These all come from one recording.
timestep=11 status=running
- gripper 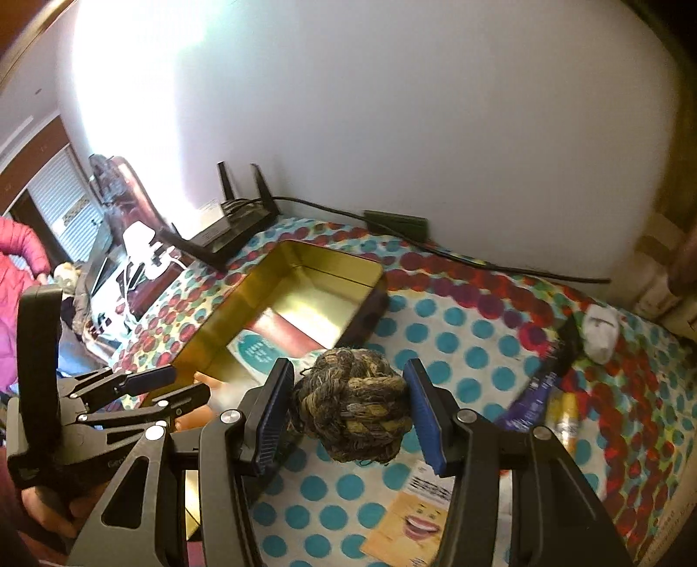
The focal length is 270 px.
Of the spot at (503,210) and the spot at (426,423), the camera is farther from the spot at (503,210).
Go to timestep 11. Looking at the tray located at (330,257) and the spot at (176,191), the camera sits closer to the tray located at (330,257).
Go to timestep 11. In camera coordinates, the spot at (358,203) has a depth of 387 millimeters.
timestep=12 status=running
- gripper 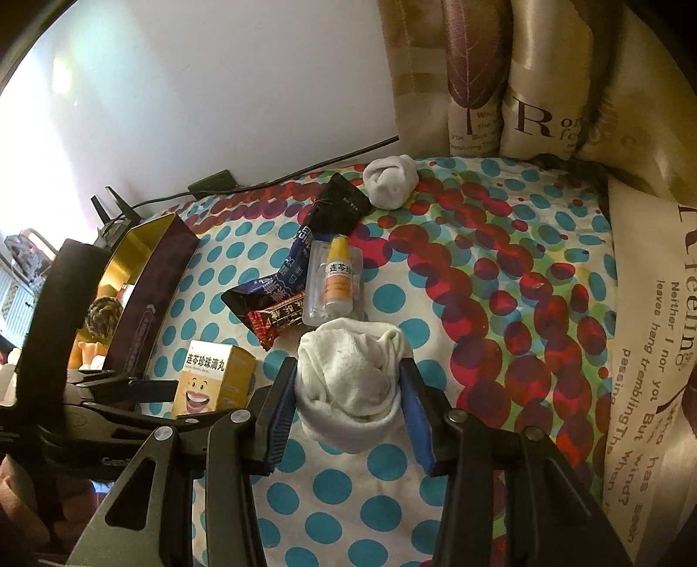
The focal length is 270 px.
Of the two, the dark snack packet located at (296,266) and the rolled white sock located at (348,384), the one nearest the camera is the rolled white sock.
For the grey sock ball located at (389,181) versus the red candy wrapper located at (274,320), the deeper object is the grey sock ball.
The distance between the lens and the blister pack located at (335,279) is 181 millimeters.
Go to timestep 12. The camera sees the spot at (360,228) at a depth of 241 millimeters.
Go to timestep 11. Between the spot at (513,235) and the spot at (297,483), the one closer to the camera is the spot at (297,483).
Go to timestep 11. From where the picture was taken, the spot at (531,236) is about 255 millimeters away.
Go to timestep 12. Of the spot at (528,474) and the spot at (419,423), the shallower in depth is the spot at (528,474).
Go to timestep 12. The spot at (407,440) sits 140 millimeters from the camera.
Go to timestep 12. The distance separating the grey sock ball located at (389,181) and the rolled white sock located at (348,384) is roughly 189 millimeters.
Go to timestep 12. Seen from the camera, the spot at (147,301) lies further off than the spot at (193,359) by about 56 millimeters.
